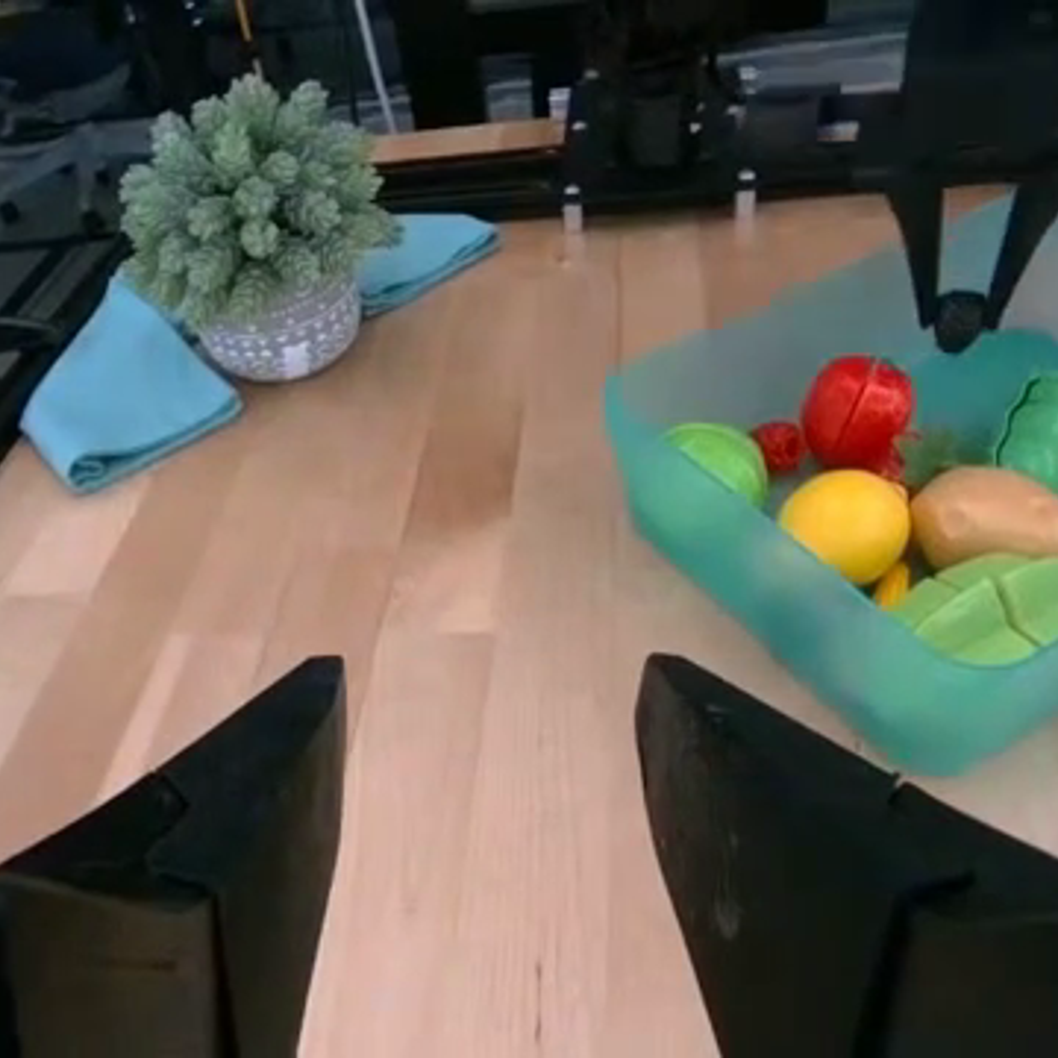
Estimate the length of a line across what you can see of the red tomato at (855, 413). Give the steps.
Real size ≈ 3.9 cm
Edges: (809, 390), (898, 435)
Size in the image = √((898 − 809)² + (435 − 390)²) = 100 px
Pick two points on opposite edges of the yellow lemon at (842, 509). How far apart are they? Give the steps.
Real size ≈ 4.1 cm
Edges: (808, 482), (900, 556)
Size in the image = √((900 − 808)² + (556 − 482)²) = 118 px
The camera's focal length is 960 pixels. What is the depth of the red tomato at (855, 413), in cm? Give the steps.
Distance from the camera = focal length × real size / size in the image = 960 × 3.9 / 100 = 37.4 cm
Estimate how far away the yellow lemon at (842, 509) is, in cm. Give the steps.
Distance from the camera = focal length × real size / size in the image = 960 × 4.1 / 118 = 33.4 cm
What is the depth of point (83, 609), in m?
0.429
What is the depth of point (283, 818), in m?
0.074
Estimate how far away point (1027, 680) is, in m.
0.268
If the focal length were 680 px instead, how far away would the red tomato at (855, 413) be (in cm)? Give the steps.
Distance from the camera = focal length × real size / size in the image = 680 × 3.9 / 100 = 26.5 cm
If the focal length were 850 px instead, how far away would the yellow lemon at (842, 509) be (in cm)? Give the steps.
Distance from the camera = focal length × real size / size in the image = 850 × 4.1 / 118 = 29.5 cm
